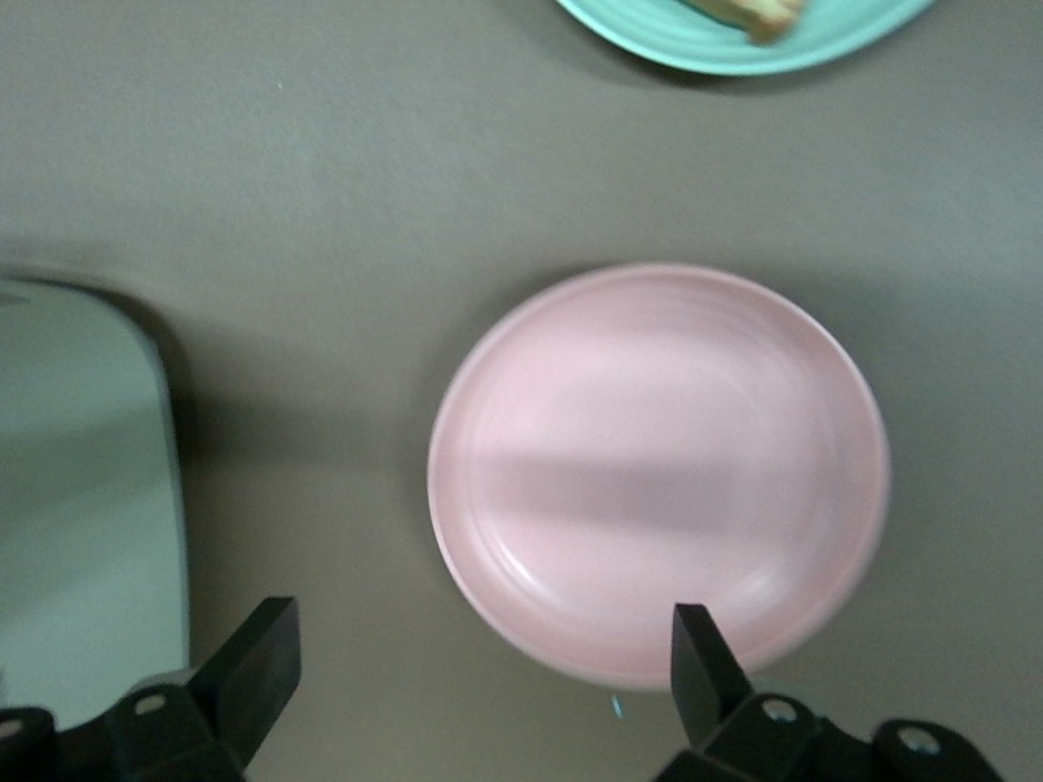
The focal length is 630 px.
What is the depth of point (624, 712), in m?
0.33
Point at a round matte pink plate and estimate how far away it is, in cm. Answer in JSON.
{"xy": [657, 439], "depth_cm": 29.2}
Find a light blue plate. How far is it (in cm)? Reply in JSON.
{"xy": [664, 31], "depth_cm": 23.6}
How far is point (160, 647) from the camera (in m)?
0.29
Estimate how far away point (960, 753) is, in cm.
9.4
